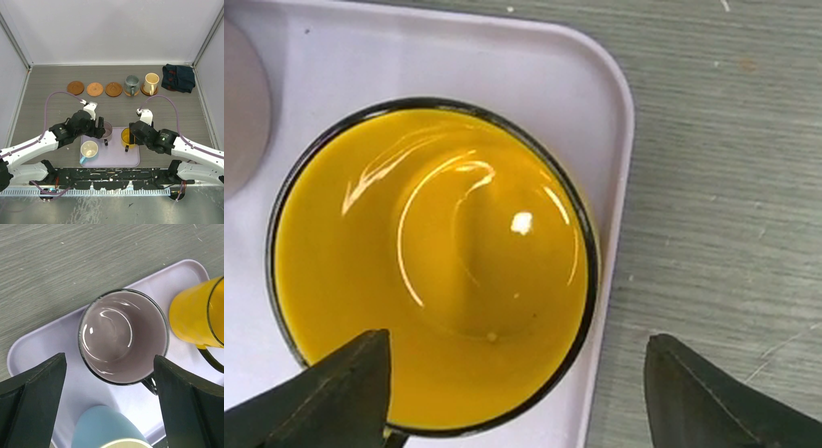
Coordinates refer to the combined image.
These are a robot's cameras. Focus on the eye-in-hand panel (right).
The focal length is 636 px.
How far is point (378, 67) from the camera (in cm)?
24.3
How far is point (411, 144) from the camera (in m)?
0.189
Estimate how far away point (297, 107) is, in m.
0.250
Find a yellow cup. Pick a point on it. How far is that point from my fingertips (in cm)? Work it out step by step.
Where the fingertips would meet: at (515, 347), depth ≈ 14.9 cm
Yellow cup: at (432, 270), depth ≈ 22.9 cm
Ahead = object depth - fingertip depth = 22.9 - 14.9 = 8.0 cm
Right of the fingertips ≈ -3.1 cm
Down from the fingertips ≈ -1.8 cm
Total distance = √(ahead² + right² + down²) = √(8.0² + (-3.1)² + (-1.8)²) = 8.8 cm
